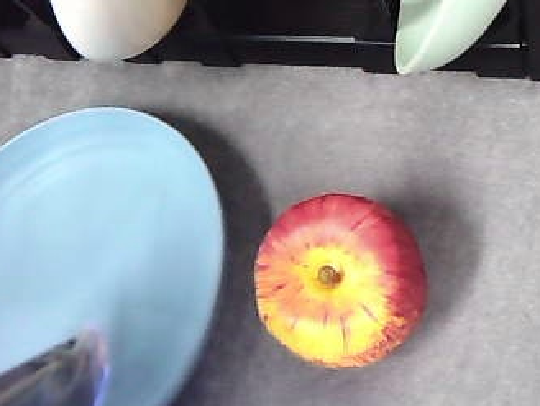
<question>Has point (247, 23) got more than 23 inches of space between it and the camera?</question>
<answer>No</answer>
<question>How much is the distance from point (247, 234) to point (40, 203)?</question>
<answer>That's roughly 5.4 inches.</answer>
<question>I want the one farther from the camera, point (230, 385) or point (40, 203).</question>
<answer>It would be point (40, 203).</answer>
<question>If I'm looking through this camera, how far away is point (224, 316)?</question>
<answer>14.8 inches, roughly.</answer>
